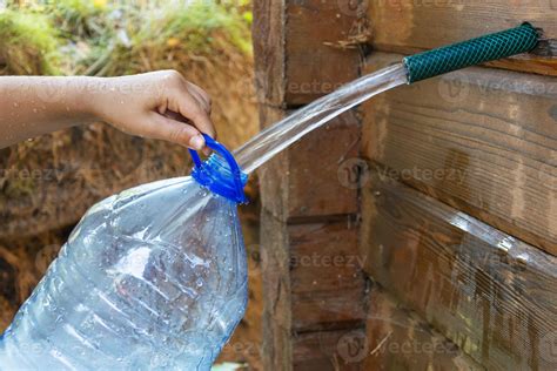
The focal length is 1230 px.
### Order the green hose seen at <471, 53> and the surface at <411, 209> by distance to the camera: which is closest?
green hose seen at <471, 53>

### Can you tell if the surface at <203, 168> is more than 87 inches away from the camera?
No

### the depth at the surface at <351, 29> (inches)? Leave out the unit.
58.1

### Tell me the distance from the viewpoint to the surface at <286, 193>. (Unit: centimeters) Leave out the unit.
151.9

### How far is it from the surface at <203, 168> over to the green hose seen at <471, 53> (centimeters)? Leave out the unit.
26.3

